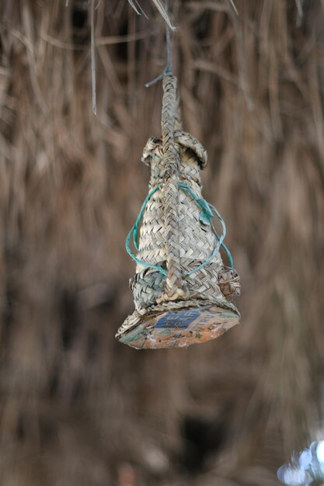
Q1. Whats the length of the braided straw cord located at x=170, y=192
Measure in inches.
A1. 9.3

Q2. How much is the distance from the woven palm object located at x=176, y=248 to the braided straw cord located at x=170, y=192? Measure in inches.
A2. 2.5

Q3. To grasp the braided straw cord located at x=170, y=192, what opening width is needed? Measure in inches.
A3. 0.6

Q4. What's the real length of the woven palm object located at x=176, y=248, longest dimension? Measure in inches.
A4. 11.6

